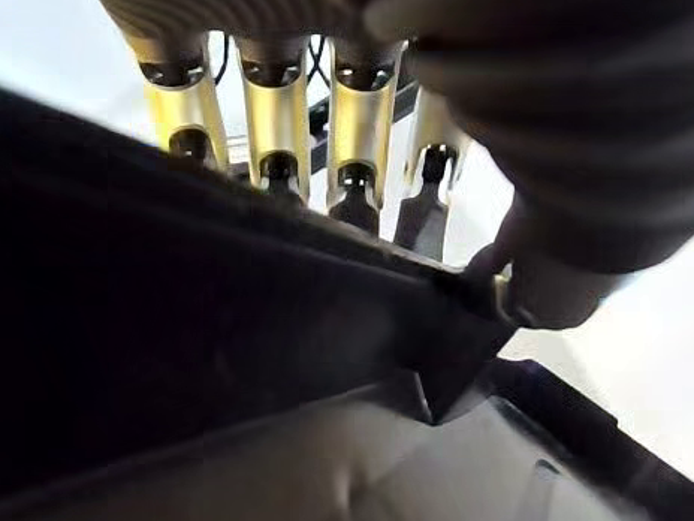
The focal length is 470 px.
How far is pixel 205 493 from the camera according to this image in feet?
0.25

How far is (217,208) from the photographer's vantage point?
0.198 ft

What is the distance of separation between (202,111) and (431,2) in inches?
3.22

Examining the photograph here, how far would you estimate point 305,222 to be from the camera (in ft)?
0.24

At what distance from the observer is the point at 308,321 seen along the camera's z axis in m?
0.09

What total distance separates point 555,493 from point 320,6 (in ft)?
0.61

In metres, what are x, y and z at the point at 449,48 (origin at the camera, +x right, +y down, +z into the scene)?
(0.013, -0.028, 0.063)

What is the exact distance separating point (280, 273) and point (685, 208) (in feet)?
0.19

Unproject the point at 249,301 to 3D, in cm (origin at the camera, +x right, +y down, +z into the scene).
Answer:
(-1.6, 0.7, 7.3)

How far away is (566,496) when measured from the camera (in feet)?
0.61

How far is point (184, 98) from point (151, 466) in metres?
0.09

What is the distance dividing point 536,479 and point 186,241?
171 mm

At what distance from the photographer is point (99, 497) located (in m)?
0.06

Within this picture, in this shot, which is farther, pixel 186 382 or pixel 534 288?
pixel 534 288

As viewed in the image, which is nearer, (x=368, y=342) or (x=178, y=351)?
(x=178, y=351)

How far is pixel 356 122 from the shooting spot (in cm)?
14.1

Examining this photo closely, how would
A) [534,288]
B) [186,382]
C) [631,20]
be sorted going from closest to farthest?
[631,20], [186,382], [534,288]

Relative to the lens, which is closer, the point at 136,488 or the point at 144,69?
the point at 136,488

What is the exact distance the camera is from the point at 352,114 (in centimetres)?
14.0

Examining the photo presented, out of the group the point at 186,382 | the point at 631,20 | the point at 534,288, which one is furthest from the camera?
the point at 534,288

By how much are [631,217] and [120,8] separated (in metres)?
0.09

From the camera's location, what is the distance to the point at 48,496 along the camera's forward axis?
0.06m

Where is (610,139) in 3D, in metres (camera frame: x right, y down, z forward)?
(0.033, -0.015, 0.062)
